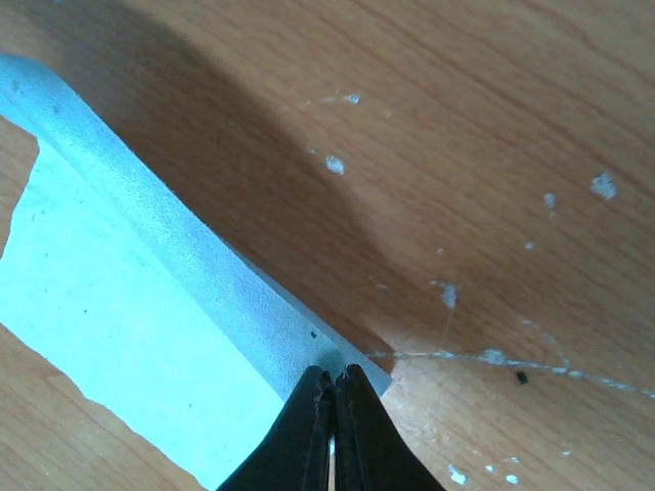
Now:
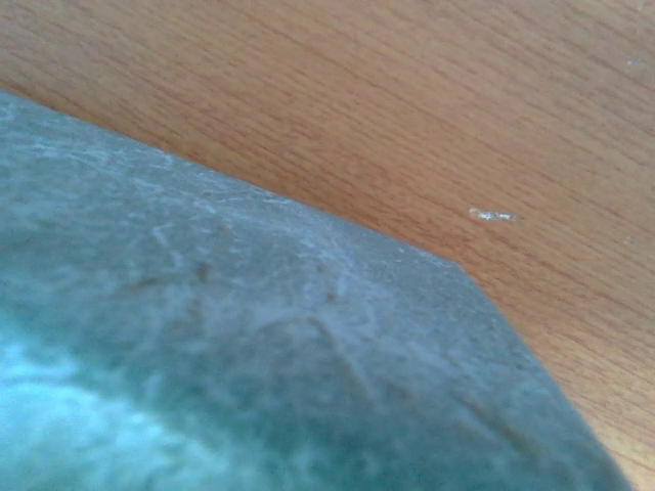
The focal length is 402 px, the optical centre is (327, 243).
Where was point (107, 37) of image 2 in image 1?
out of view
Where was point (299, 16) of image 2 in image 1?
out of view
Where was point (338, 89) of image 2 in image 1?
out of view
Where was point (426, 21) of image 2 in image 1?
out of view
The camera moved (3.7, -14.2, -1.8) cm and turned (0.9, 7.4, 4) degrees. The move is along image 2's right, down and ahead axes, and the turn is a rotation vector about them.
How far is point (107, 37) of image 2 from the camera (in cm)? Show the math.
Match in image 1: out of view, so can't triangulate
Depth by eye ≈ 10.1 cm
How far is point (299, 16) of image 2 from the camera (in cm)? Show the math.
Match in image 1: out of view, so can't triangulate
Depth by eye ≈ 9.5 cm
